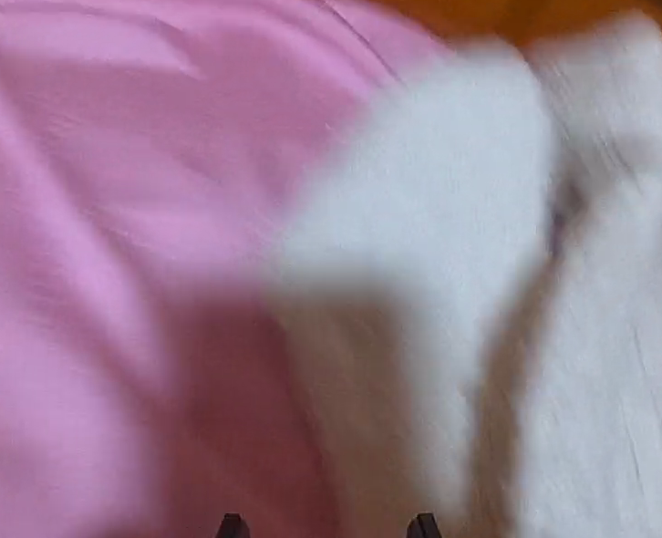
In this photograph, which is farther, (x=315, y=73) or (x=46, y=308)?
(x=315, y=73)

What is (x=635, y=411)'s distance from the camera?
18.2 centimetres

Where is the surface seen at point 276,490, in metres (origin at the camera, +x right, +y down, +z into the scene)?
(-0.015, 0.058, 0.141)

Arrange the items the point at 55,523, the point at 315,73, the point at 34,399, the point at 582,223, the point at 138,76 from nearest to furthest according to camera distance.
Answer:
the point at 55,523
the point at 34,399
the point at 582,223
the point at 138,76
the point at 315,73

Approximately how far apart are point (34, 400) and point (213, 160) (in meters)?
0.123

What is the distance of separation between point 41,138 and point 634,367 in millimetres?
254

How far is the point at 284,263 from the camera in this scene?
0.636 ft

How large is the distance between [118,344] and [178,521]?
5.6cm

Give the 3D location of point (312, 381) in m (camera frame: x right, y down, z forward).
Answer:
(-0.006, 0.033, 0.165)

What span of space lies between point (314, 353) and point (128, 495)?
0.231 ft

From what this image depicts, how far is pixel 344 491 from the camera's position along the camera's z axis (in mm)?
144

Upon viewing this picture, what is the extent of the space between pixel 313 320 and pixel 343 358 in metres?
0.017

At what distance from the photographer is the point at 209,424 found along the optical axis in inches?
5.83

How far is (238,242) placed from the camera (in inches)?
7.81

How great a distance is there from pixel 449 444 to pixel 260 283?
0.266ft

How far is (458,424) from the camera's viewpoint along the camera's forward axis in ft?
0.531

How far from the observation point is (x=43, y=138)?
0.209 meters

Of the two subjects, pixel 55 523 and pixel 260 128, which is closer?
pixel 55 523

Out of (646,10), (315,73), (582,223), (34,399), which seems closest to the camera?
(34,399)

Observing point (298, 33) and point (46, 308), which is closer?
point (46, 308)

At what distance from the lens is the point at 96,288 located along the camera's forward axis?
0.551 feet

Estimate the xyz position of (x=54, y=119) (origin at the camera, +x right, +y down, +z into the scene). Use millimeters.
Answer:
(-117, -70, 218)

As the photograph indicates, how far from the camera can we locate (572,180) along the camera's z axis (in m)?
0.235
